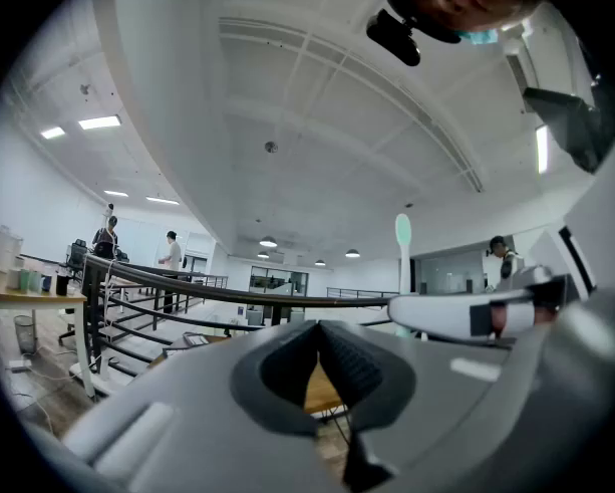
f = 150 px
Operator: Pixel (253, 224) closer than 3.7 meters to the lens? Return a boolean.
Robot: False
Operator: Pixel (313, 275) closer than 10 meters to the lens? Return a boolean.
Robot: True
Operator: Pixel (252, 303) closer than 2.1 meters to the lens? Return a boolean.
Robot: True
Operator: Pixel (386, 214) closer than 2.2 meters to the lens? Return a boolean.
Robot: False
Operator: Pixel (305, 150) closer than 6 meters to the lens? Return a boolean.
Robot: True
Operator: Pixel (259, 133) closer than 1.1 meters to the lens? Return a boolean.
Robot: False
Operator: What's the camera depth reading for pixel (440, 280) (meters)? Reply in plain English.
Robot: About 4.29 meters.
